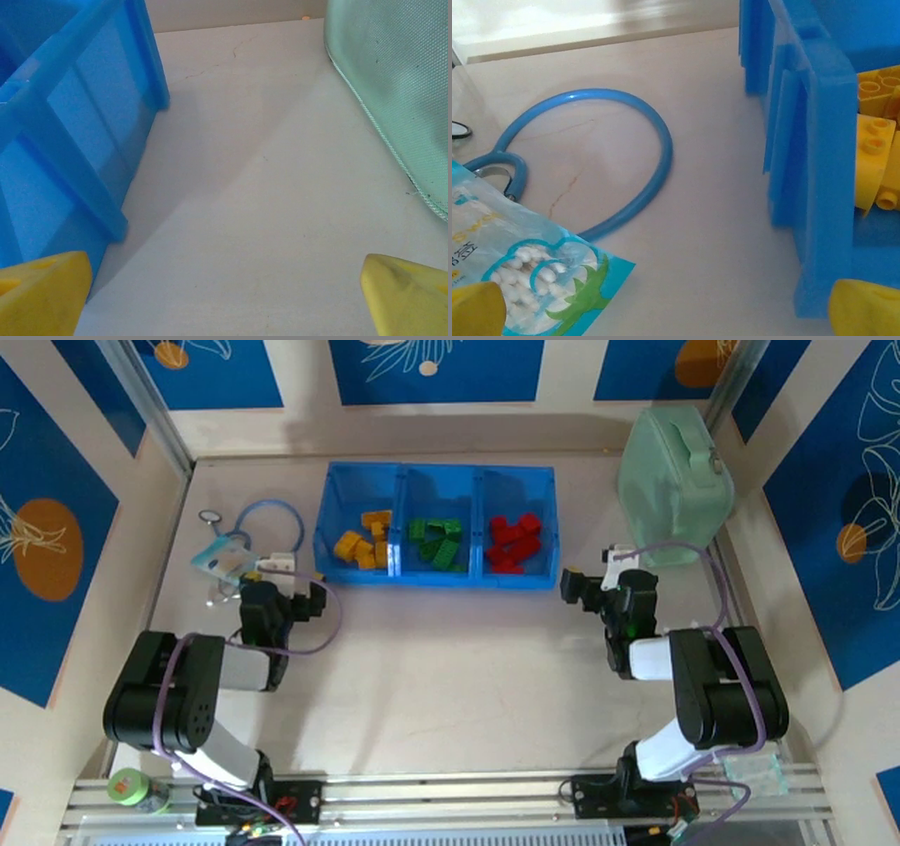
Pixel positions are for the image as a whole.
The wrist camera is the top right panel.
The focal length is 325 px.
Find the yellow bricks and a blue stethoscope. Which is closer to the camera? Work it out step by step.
Yellow bricks: at (888, 145), depth ≈ 16.4 cm
Blue stethoscope: at (665, 137), depth ≈ 24.9 cm
Compare the depths: 16.4 < 24.9
Closer: yellow bricks
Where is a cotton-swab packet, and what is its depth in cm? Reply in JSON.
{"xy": [503, 261], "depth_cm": 16.7}
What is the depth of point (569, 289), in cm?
15.8
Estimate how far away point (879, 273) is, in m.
0.108
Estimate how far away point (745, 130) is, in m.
0.251
